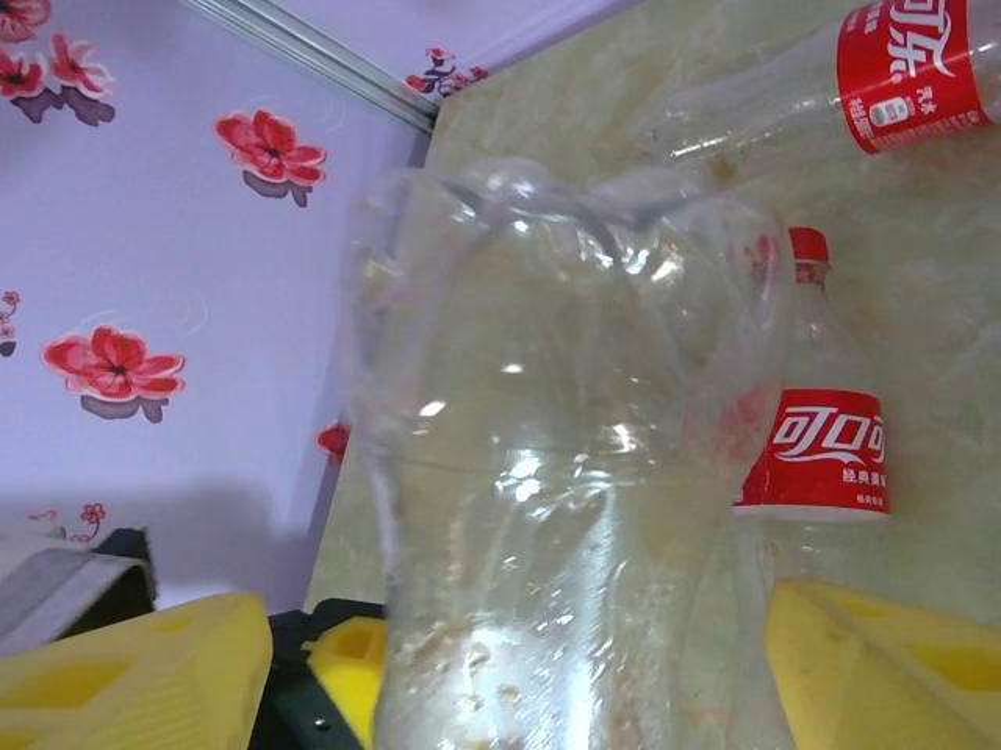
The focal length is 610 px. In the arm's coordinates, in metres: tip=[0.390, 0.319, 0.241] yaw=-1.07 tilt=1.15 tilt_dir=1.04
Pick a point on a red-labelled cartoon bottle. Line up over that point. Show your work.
Red-labelled cartoon bottle: at (810, 508)
Spot straight below the gripper: (973, 640)
Offset right in the picture ≈ -0.023 m
Offset up in the picture ≈ 0.046 m
Picture right, in the arm's axes = (cos(yaw), sin(yaw)) = (cos(-1.07), sin(-1.07)) = (0.480, -0.877)
Picture up, in the arm's axes = (-sin(yaw), cos(yaw)) = (0.877, 0.480)
Move = offset right × picture right + offset up × picture up = -0.023 × (0.480, -0.877) + 0.046 × (0.877, 0.480) = (0.029, 0.042) m
Goal = tip + move = (0.390, 0.319) + (0.029, 0.042) = (0.419, 0.361) m
Distance to move = √(0.029² + 0.042²) = 0.051 m
Lined up before the move (within 0.02 m)? 0.051 ≥ 0.02, so no
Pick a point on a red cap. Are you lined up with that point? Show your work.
Red cap: at (807, 241)
Spot straight below the gripper: (973, 640)
Offset right in the picture ≈ -0.001 m
Offset up in the picture ≈ 0.163 m
Picture right, in the arm's axes = (cos(yaw), sin(yaw)) = (cos(-1.07), sin(-1.07)) = (0.480, -0.877)
Picture up, in the arm's axes = (-sin(yaw), cos(yaw)) = (0.877, 0.480)
Move = offset right × picture right + offset up × picture up = -0.001 × (0.480, -0.877) + 0.163 × (0.877, 0.480) = (0.142, 0.079) m
Goal = tip + move = (0.390, 0.319) + (0.142, 0.079) = (0.532, 0.398) m
Distance to move = √(0.142² + 0.079²) = 0.162 m
Lined up (within 0.02 m)? 0.162 ≥ 0.02, so no
